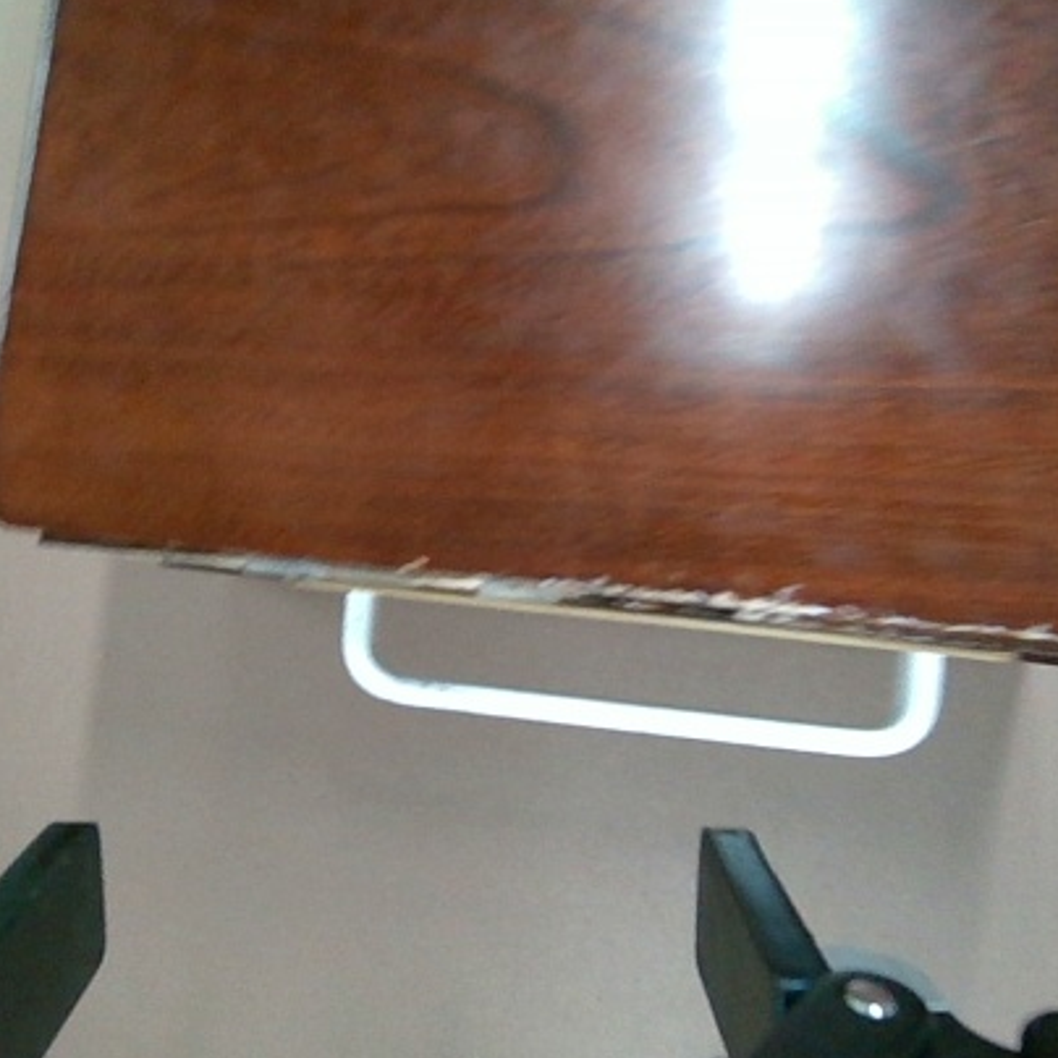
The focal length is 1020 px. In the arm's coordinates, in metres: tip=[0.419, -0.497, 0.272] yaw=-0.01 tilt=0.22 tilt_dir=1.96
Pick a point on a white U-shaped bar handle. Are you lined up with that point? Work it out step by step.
White U-shaped bar handle: pixel (750, 734)
Spot straight below the gripper: (499, 715)
Gap right in the picture ~ 0.107 m
Gap up in the picture ~ -0.008 m
Picture right, in the arm's axes = (cos(yaw), sin(yaw)) = (cos(-0.01), sin(-0.01)) = (1.000, -0.010)
Picture up, in the arm's axes = (-sin(yaw), cos(yaw)) = (0.010, 1.000)
Move = gap right * picture right + gap up * picture up = 0.107 * (1.000, -0.010) + (-0.008) * (0.010, 1.000) = (0.107, -0.009) m
New position = tip + move = (0.419, -0.497) + (0.107, -0.009) = (0.526, -0.506) m
Distance to move = sqrt(0.107**2 + (-0.009)**2) = 0.107 m
Lined up (within 0.02 m)? 0.107 >= 0.02, so no
